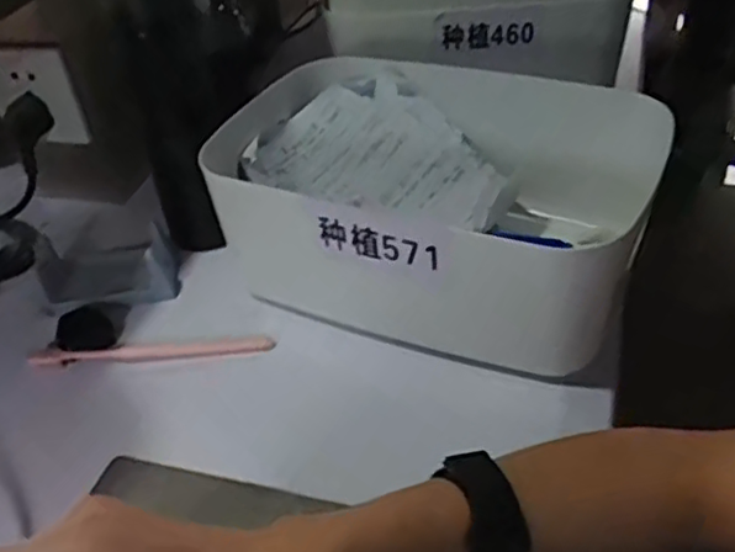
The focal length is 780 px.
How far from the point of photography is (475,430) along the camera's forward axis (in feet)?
1.744

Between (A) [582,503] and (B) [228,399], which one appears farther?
(B) [228,399]

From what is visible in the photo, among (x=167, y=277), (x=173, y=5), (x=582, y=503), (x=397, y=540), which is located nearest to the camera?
(x=397, y=540)

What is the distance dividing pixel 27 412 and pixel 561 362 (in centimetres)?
35.7

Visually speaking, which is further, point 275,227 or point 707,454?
point 275,227

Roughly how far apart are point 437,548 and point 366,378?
20.8 centimetres

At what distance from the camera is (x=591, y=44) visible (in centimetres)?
70.2

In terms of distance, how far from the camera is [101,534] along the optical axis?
292mm

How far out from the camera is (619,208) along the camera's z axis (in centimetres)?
62.2

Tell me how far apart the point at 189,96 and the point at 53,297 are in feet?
0.615

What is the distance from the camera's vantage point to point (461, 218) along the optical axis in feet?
1.876

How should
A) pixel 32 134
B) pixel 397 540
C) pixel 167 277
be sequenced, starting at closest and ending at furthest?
pixel 397 540
pixel 167 277
pixel 32 134

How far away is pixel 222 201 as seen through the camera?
536 mm

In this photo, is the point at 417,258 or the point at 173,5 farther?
the point at 173,5

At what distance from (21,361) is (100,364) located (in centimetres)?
5.6

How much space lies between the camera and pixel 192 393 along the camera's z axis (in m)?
0.549

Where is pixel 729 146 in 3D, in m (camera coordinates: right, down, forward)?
(1.213, -0.436, 2.611)

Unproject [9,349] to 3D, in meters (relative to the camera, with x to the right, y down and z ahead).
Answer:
(-0.258, 0.053, 0.560)

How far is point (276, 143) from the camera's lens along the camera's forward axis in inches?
24.11

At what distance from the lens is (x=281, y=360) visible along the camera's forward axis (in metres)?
0.546

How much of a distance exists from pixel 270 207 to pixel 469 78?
0.644 ft

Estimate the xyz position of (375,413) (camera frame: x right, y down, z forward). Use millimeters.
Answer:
(6, 96, 543)

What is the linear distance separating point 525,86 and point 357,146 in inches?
5.46
